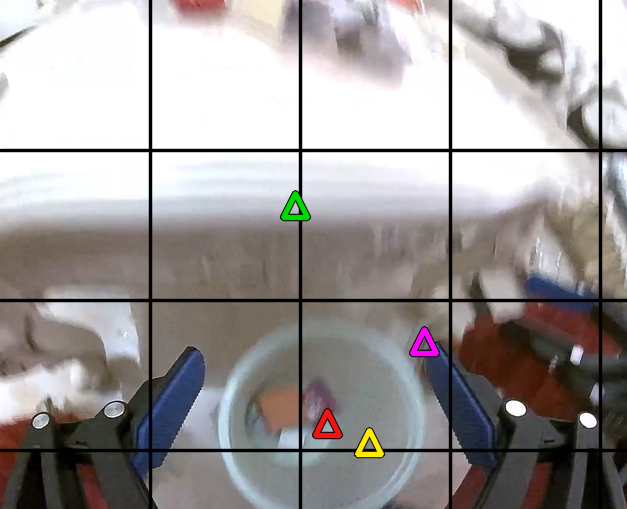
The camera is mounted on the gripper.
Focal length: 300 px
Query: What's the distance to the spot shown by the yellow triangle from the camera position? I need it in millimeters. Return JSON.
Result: {"estimate_mm": 362}
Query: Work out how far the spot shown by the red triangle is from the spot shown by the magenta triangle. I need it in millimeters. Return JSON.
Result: {"estimate_mm": 297}
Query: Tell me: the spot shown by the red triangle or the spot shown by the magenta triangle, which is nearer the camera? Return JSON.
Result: {"estimate": "spot shown by the red triangle"}
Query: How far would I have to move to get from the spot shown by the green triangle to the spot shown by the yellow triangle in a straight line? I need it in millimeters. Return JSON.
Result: {"estimate_mm": 391}
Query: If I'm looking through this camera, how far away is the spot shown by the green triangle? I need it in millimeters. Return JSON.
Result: {"estimate_mm": 119}
